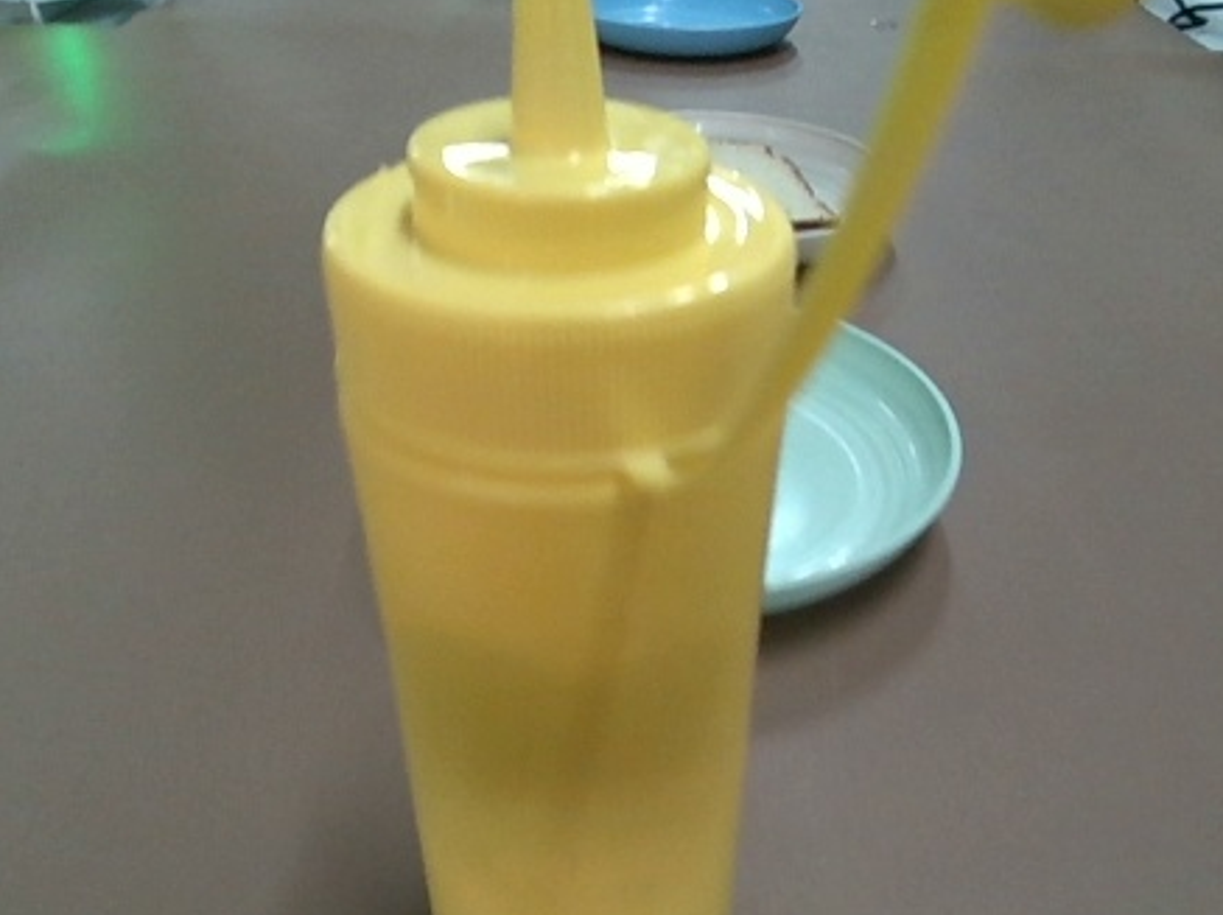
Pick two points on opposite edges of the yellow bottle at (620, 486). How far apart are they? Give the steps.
Physical size ≈ 5.5 cm
Edge pixels: (359, 486), (771, 486)
Apparent size = 771 − 359 = 412 px
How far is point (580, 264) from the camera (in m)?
0.121
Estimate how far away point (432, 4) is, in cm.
97.0
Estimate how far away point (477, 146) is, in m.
0.127
